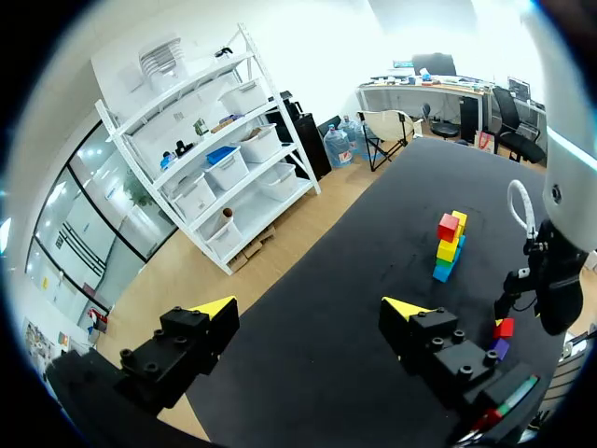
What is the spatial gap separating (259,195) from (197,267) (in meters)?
0.975

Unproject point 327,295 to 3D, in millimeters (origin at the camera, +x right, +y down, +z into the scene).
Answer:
(40, 133, 372)

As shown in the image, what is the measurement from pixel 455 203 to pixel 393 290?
29.3cm

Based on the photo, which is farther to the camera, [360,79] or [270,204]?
[360,79]

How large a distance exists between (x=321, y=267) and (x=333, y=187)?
153.9 centimetres

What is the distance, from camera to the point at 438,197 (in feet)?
1.410

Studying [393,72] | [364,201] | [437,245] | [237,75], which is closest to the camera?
[437,245]

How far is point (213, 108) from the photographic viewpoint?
132.1cm

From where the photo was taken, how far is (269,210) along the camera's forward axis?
1676 millimetres

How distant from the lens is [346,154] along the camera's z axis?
1.971m

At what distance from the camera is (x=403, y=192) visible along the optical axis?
0.487 m

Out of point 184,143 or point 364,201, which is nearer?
point 364,201

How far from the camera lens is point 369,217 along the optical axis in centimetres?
47.2

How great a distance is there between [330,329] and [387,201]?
1.140 ft

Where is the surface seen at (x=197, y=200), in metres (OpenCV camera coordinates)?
(-0.744, -0.189, 1.169)

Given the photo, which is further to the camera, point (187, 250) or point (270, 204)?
point (187, 250)

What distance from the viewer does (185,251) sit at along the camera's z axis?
2.024 metres

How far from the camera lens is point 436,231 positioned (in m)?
0.372

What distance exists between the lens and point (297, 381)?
0.266 meters

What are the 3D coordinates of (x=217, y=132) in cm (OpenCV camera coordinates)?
(-59.9, -64.2, 110.2)

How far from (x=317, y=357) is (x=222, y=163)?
4.142ft

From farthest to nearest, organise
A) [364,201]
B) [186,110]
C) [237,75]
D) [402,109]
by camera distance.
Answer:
[402,109] > [237,75] > [186,110] > [364,201]

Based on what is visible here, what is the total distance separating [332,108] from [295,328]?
8.137ft
